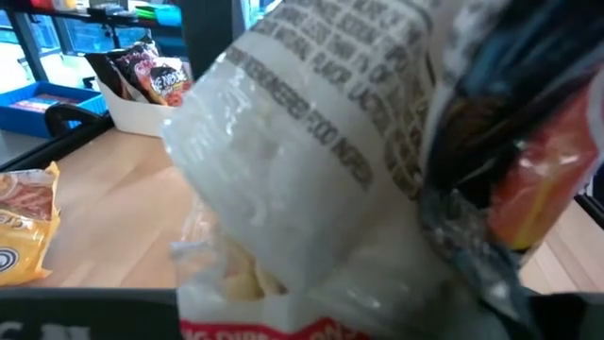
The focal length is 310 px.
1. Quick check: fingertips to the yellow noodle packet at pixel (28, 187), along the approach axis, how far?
around 6.3 inches
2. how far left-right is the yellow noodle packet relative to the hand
10.5 inches to the left
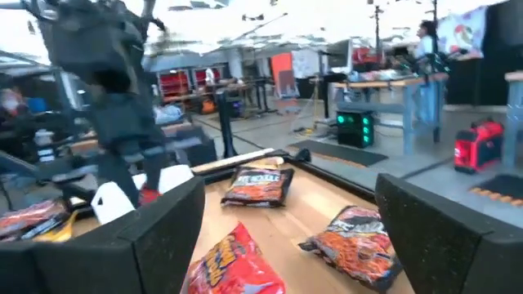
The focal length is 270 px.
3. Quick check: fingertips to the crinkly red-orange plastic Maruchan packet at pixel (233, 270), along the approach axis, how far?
around 5.2 inches
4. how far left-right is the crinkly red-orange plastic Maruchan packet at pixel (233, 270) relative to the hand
1.6 inches to the left
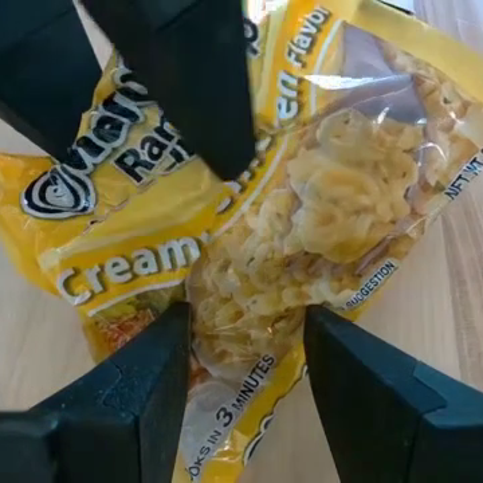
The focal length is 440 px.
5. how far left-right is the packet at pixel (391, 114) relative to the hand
1.2 inches to the right
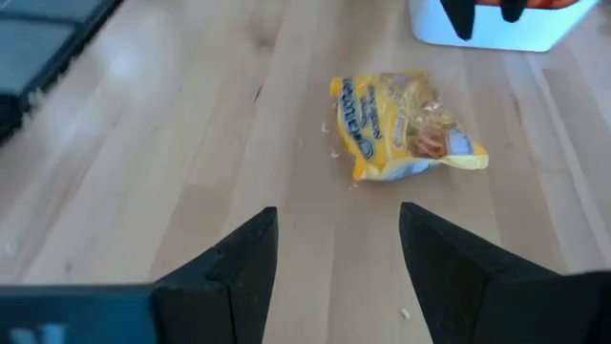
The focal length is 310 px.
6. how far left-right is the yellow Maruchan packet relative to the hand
2.8 inches to the right
